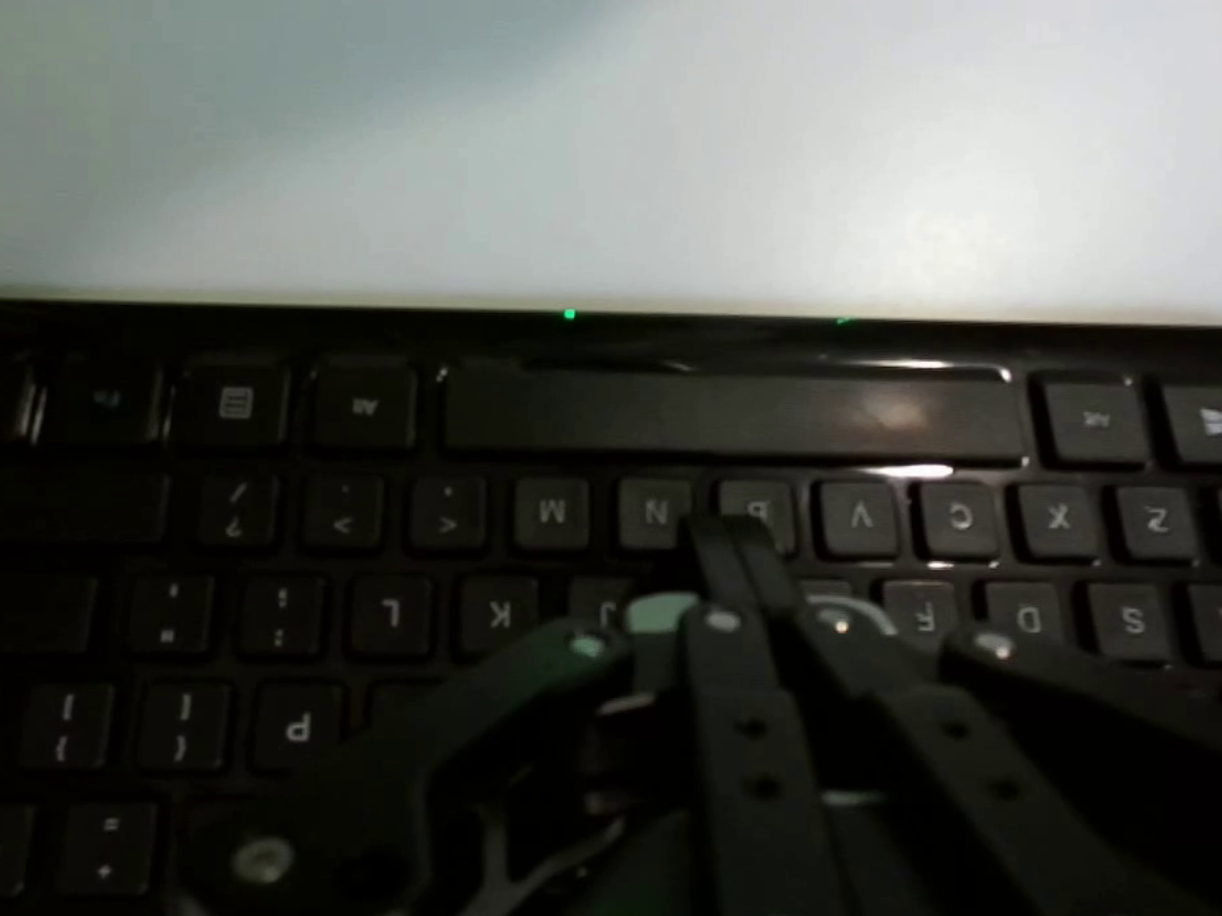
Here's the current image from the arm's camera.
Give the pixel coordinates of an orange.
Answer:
No orange in view, so I can't say.
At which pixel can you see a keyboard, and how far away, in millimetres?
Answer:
x=550, y=515, 177 millimeters
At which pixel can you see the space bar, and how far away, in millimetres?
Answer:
x=731, y=415, 185 millimeters
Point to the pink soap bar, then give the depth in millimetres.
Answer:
I can't see the pink soap bar here.
